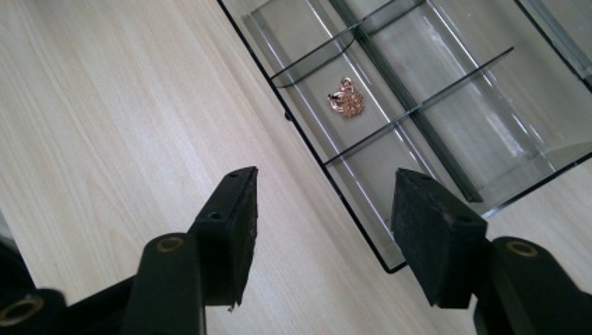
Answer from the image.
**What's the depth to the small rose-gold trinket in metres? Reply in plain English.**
The distance between the lens and the small rose-gold trinket is 0.193 meters.

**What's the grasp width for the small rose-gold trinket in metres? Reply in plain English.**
The real-world width of the small rose-gold trinket is close to 0.019 meters.

